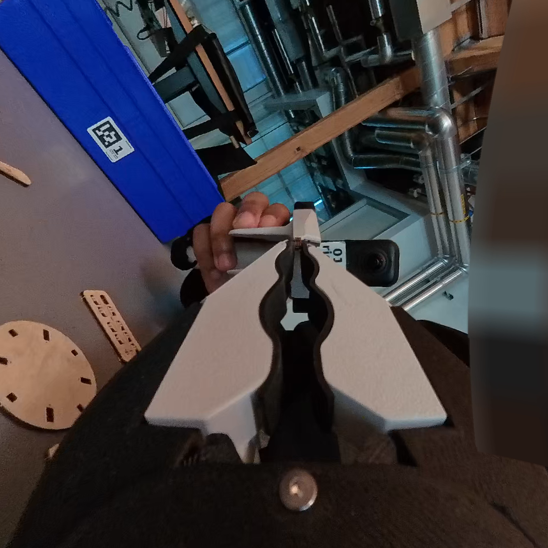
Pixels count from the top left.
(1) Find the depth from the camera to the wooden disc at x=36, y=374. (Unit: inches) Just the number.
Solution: 5.7
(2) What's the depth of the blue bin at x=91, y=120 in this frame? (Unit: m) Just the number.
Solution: 0.370
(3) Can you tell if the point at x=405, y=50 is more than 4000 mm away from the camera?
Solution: no
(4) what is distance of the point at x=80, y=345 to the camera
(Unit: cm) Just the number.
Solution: 18.2
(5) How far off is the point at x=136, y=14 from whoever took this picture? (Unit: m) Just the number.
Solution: 4.764
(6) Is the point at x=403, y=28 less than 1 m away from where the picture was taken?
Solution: no
